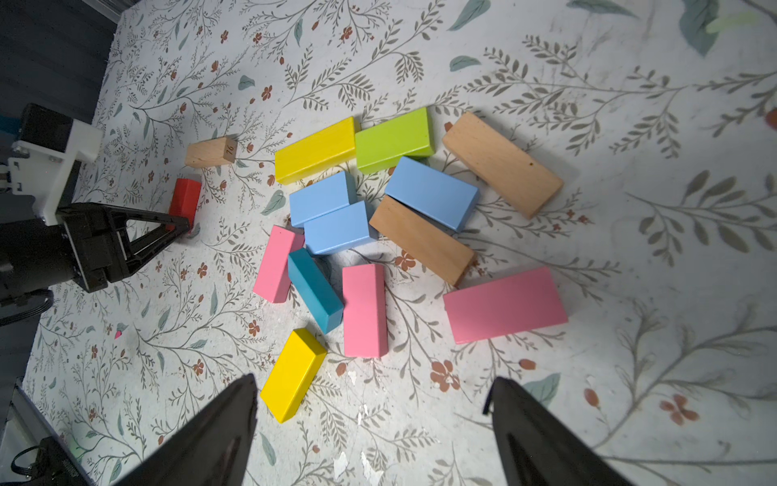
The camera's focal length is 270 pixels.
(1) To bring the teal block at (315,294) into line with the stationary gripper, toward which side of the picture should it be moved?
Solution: right
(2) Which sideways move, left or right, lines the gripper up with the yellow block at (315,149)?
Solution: left
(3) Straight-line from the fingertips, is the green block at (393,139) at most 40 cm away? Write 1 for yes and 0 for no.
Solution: 1
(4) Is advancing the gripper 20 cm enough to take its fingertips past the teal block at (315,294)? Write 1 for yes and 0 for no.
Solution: 1
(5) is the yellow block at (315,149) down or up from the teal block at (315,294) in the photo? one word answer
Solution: up
